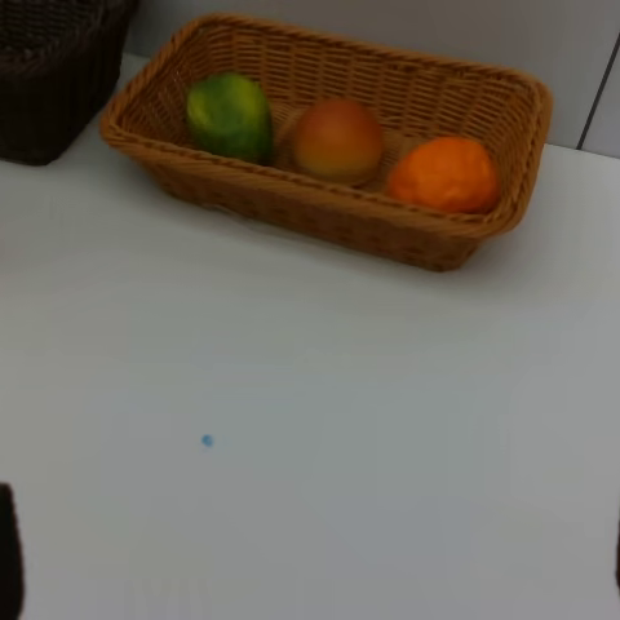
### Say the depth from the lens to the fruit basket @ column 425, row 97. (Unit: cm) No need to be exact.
59cm

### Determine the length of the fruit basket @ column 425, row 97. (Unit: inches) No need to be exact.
11in

